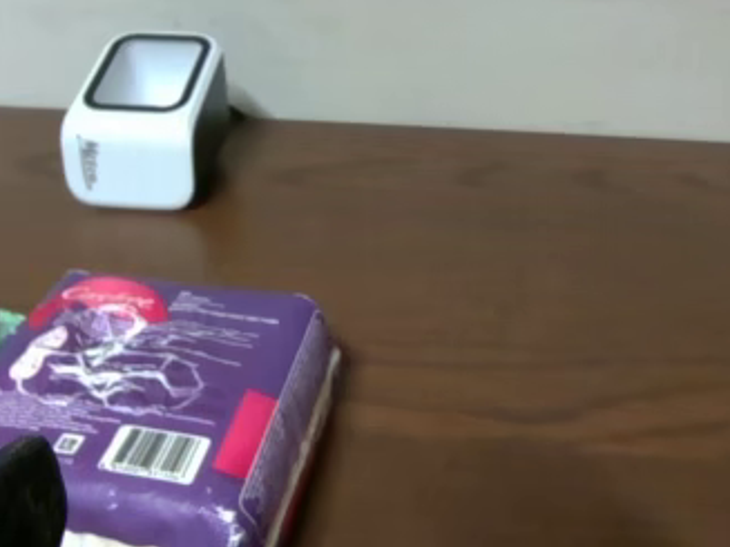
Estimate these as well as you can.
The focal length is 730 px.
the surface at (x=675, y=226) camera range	452 mm.
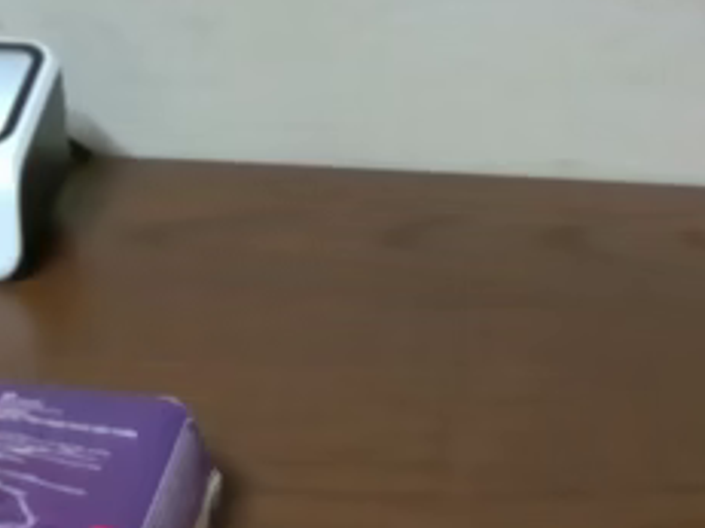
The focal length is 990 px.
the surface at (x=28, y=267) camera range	492 mm.
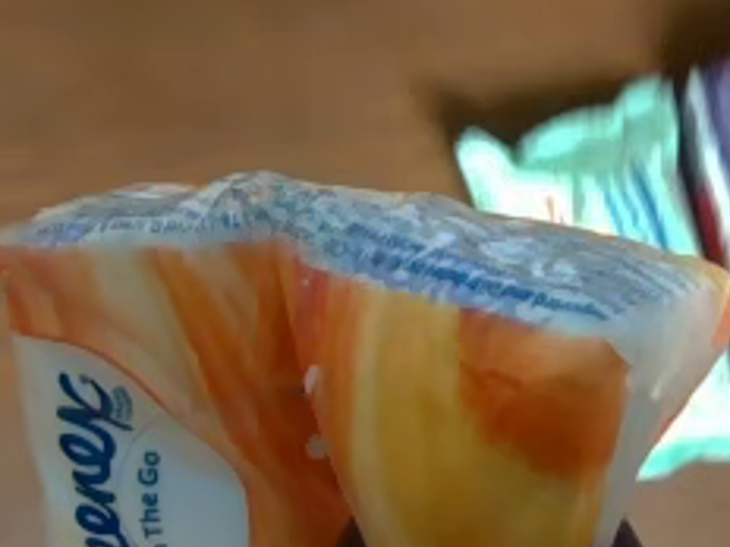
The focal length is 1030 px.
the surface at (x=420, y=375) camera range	73 mm.
